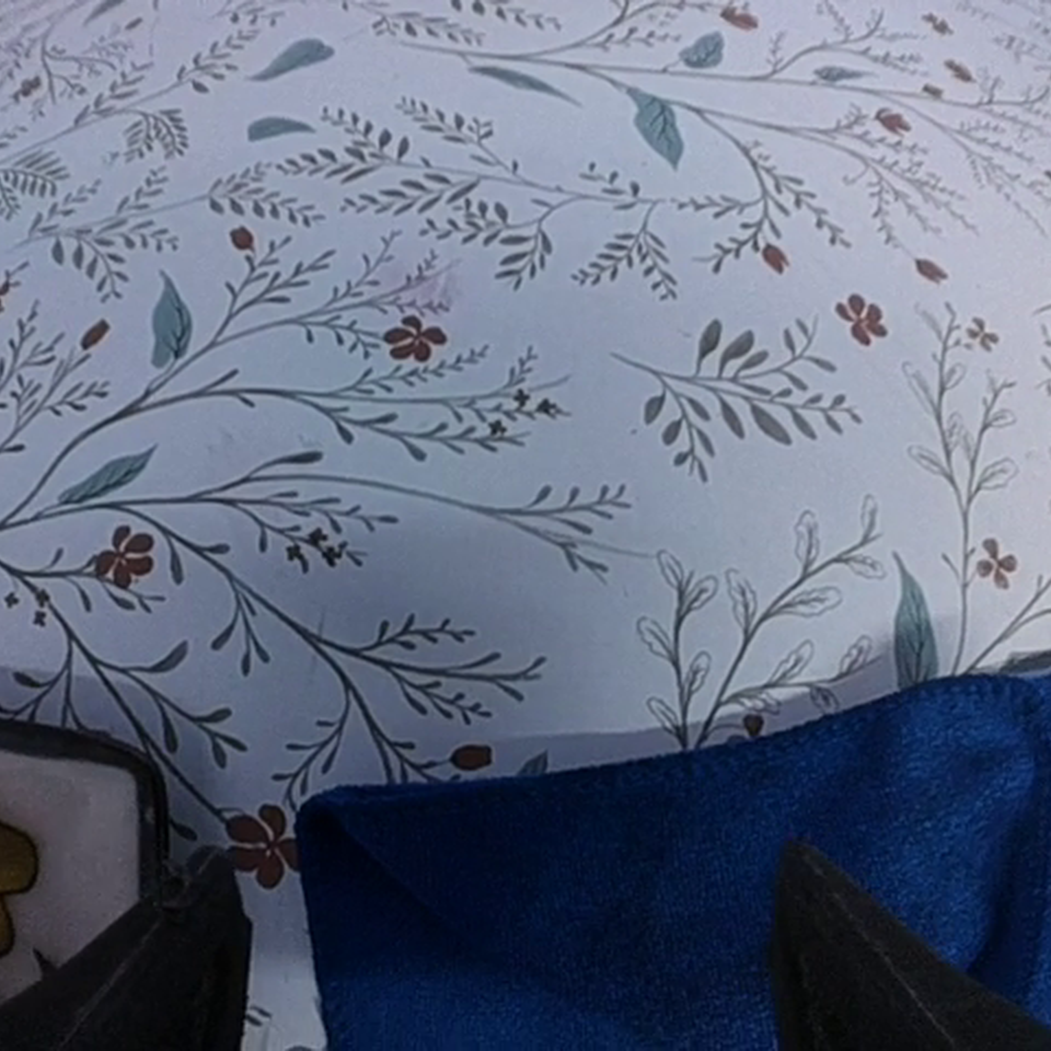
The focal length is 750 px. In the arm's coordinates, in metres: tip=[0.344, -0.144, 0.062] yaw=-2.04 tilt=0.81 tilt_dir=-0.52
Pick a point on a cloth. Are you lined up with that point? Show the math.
Cloth: pixel (583, 907)
Where the gripper would land if lowered straight down: (496, 858)
Gap right in the image ~ 0.017 m
Gap up in the image ~ -0.010 m
Image right, in the arm's axes = (cos(yaw), sin(yaw)) = (cos(-2.04), sin(-2.04)) = (-0.452, -0.892)
Image up, in the arm's axes = (-sin(yaw), cos(yaw)) = (0.892, -0.452)
Move = gap right * image right + gap up * image up = 0.017 * (-0.452, -0.892) + (-0.010) * (0.892, -0.452) = (-0.017, -0.011) m
Goal = tip + move = (0.344, -0.144) + (-0.017, -0.011) = (0.327, -0.155) m
Distance to move = sqrt((-0.017)**2 + (-0.011)**2) = 0.02025 m
Lined up (within 0.02 m)? 0.02025 >= 0.02, so no
